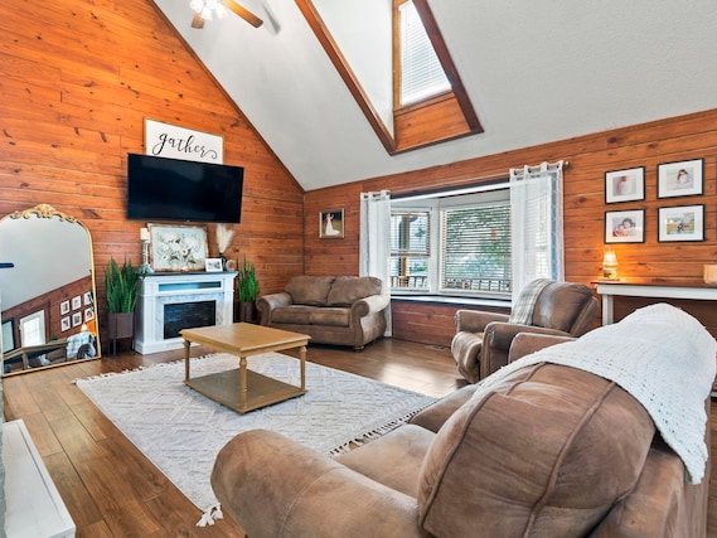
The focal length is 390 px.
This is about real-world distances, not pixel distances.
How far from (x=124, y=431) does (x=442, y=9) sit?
13.2ft

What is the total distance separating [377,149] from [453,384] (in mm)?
3128

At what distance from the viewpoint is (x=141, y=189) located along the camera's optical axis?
4720mm

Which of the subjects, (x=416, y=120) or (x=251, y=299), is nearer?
(x=416, y=120)

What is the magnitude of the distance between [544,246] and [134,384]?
3997 millimetres

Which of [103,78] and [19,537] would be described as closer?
[19,537]

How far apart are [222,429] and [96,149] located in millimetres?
3826

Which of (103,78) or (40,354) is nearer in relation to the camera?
(40,354)

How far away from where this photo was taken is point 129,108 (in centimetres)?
476

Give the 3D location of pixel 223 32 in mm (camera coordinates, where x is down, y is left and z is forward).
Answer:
(-2934, 1665, 4870)

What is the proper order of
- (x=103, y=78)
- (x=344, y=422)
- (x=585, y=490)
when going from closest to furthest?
(x=585, y=490)
(x=344, y=422)
(x=103, y=78)

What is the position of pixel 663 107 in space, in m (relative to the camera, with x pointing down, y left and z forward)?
(-1.34, -2.54, 3.21)

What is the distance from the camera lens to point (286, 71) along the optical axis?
16.0 ft

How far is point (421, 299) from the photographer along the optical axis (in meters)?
5.22

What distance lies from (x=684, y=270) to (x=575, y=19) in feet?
7.24

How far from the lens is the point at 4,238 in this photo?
3.86m

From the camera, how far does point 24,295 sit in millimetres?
3822

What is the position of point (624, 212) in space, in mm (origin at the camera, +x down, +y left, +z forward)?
(-512, -2402, 3493)

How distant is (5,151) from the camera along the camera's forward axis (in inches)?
157

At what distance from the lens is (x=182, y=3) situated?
4.78 metres

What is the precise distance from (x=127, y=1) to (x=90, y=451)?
5.11 m

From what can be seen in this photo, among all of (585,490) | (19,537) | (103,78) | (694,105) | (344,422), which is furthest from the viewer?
(103,78)

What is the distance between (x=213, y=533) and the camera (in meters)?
1.58
